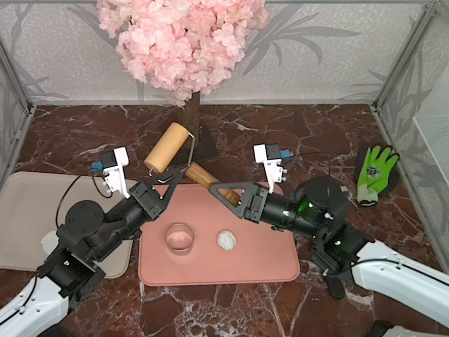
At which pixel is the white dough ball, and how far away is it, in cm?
(226, 240), 89.9 cm
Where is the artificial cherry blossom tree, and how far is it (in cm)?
(181, 12), 64.4 cm
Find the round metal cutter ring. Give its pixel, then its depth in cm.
(179, 236), 92.7 cm
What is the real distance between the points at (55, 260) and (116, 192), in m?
0.144
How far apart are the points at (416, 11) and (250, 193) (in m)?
0.787
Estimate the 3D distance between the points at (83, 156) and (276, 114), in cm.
62.1
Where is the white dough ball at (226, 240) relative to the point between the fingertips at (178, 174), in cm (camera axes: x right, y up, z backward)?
11.0, -18.2, -20.9
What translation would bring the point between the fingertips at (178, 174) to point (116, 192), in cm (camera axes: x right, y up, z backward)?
-10.8, -2.8, 3.7
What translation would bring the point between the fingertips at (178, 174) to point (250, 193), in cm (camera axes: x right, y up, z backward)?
12.3, -2.8, 5.3
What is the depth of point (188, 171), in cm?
69.1
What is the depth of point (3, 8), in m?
1.005
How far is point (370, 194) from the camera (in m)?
0.991
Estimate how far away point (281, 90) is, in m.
1.243
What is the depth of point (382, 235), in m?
0.944
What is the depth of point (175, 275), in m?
0.877
